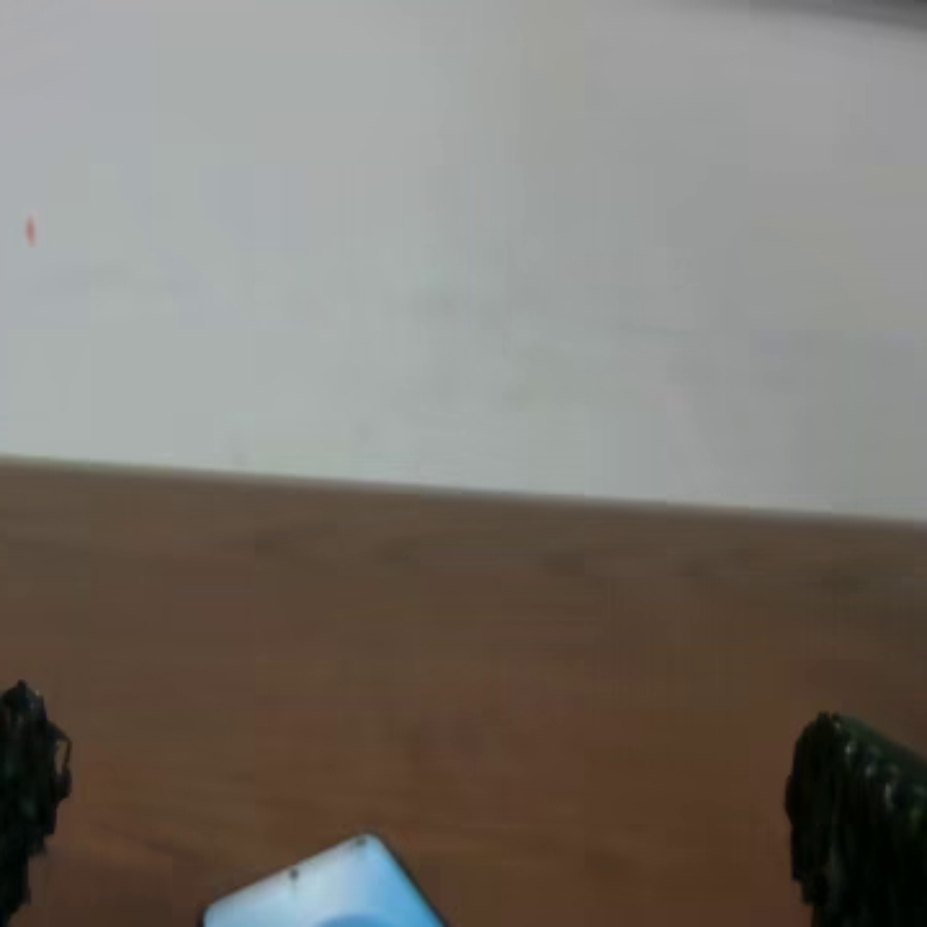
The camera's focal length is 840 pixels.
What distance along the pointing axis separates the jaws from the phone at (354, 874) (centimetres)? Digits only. 14.1
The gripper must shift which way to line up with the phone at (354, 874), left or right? left
